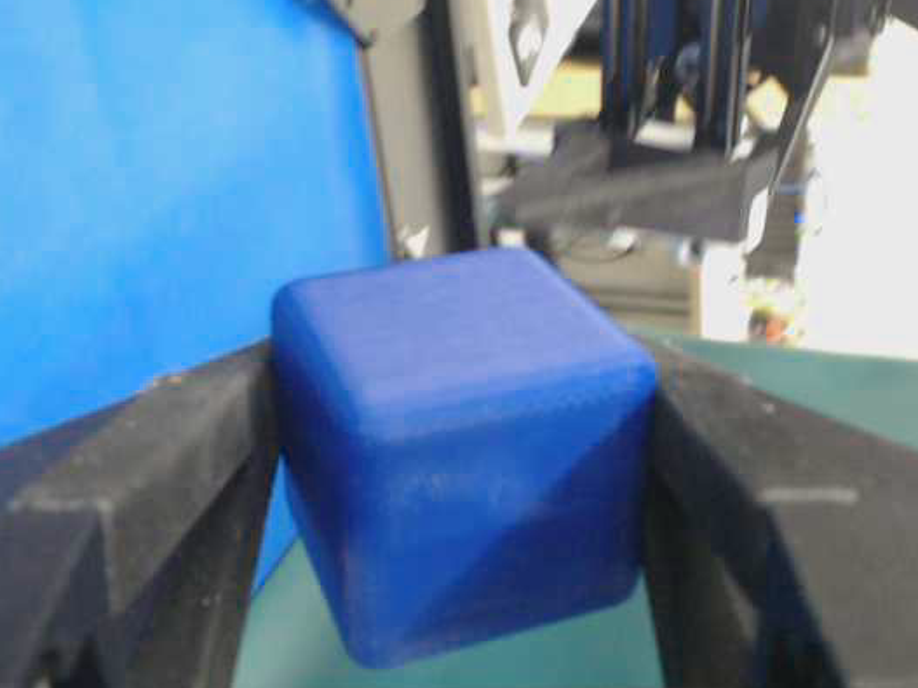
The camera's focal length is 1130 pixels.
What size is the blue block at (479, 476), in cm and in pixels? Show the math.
Actual span ≈ 5.0 cm
Endpoints: (443, 259), (505, 632)
Span in the image = √((505 − 443)² + (632 − 259)²) = 378 px
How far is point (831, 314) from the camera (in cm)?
294.2
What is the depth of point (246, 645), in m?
0.626
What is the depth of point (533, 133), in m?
2.274
